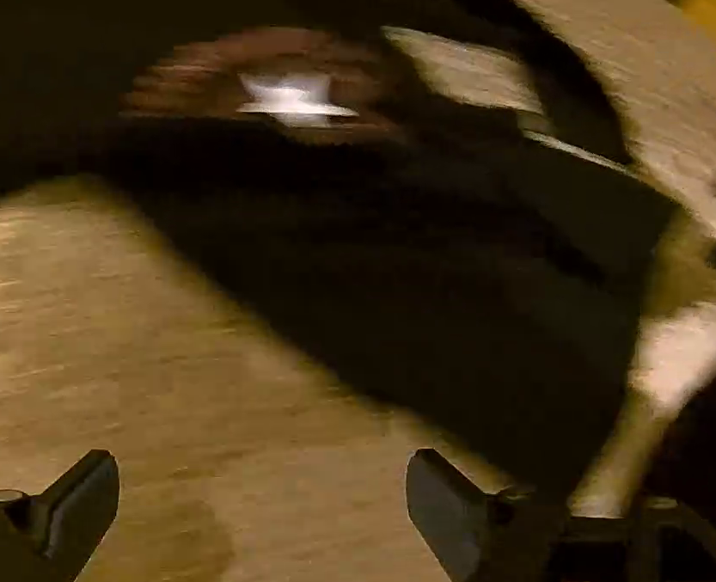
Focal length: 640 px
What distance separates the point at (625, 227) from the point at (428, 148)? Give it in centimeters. 14.0 cm
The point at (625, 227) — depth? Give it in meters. 0.385 m
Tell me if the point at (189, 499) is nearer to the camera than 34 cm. Yes
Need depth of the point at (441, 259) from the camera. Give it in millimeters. 307 mm
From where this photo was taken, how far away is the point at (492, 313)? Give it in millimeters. 296 mm
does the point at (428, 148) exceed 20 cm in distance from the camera Yes
